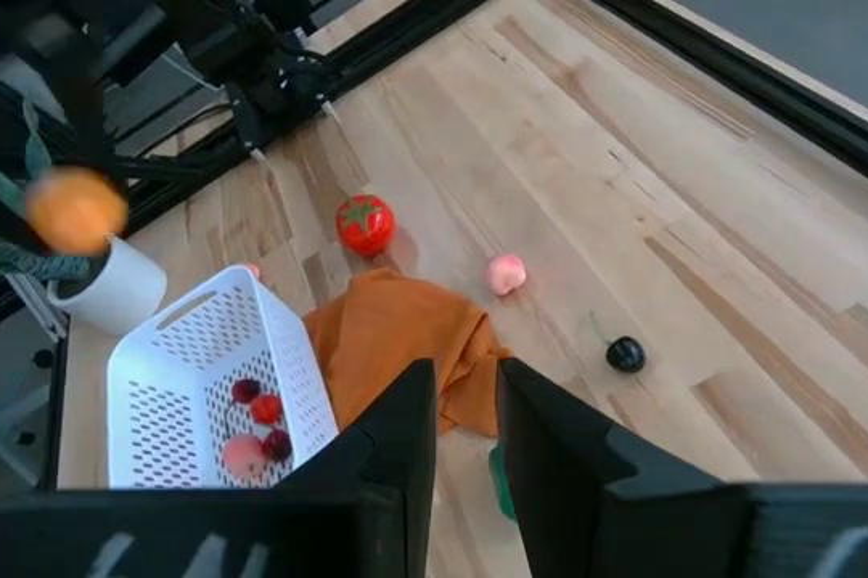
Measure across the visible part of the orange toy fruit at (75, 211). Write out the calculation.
True size ≈ 4.5 cm
Endpoints: (42, 178), (108, 243)
Size in the image = √((108 - 42)² + (243 - 178)²) = 93 px
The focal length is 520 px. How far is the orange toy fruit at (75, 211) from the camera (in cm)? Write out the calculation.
Depth = focal length × true size / size in the image = 520 × 4.5 / 93 = 25.2 cm
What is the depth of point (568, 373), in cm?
36.9
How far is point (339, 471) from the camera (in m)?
0.06
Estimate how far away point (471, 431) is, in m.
0.38
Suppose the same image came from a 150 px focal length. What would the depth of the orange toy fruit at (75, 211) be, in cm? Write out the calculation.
Depth = focal length × true size / size in the image = 150 × 4.5 / 93 = 7.3 cm
